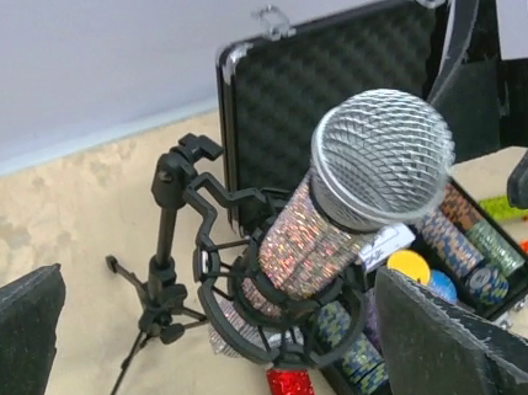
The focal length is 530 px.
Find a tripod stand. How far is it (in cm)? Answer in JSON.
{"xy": [160, 293], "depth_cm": 39.4}
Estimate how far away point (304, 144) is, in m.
0.572
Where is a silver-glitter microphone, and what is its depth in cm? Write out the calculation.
Pixel: (374, 180)
Edge pixels: (313, 139), (378, 230)
Span in pixels = √((378 − 313)² + (230 − 139)²) = 112 px
True span ≈ 4.1 cm
Depth = focal length × true span ÷ span in pixels = 530 × 4.1 ÷ 112 = 19.4 cm
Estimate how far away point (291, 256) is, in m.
0.237
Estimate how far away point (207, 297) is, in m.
0.261
